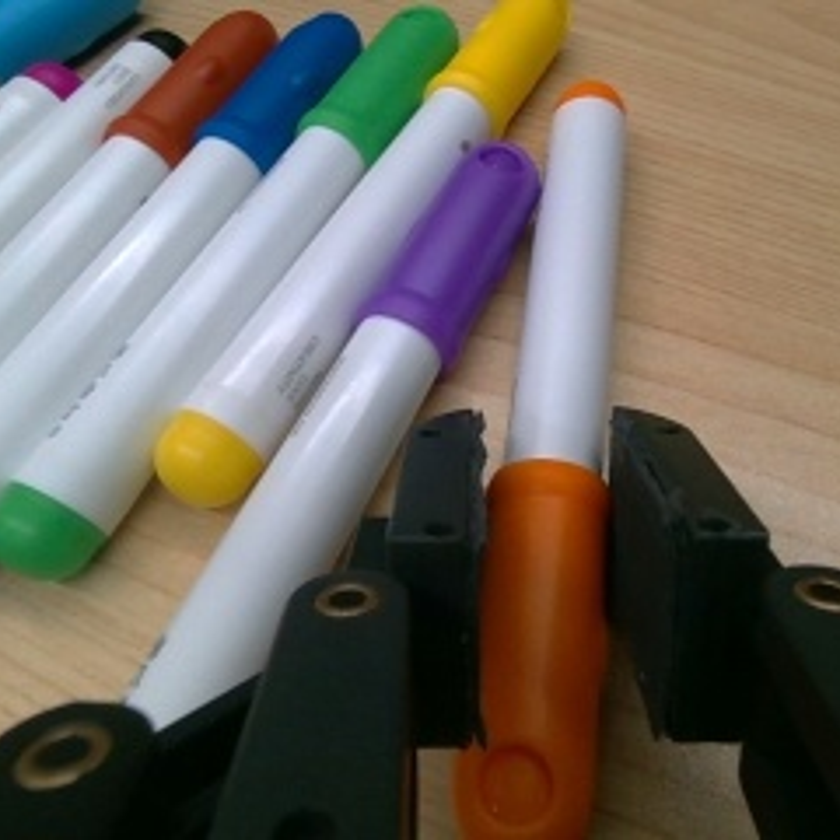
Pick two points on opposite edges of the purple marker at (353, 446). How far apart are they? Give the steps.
Real size ≈ 1.4 cm
Edge pixels: (301, 415), (382, 464)
Size in pixels = sqrt((382 - 301)^2 + (464 - 415)^2) = 95 px
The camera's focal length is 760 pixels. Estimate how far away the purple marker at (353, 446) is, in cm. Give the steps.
Distance = focal length * real size / size in pixels = 760 * 1.4 / 95 = 11.2 cm
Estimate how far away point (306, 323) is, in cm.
12.0
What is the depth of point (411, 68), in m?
0.151
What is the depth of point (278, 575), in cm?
8.4
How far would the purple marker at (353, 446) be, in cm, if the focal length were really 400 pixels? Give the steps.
Distance = focal length * real size / size in pixels = 400 * 1.4 / 95 = 5.9 cm
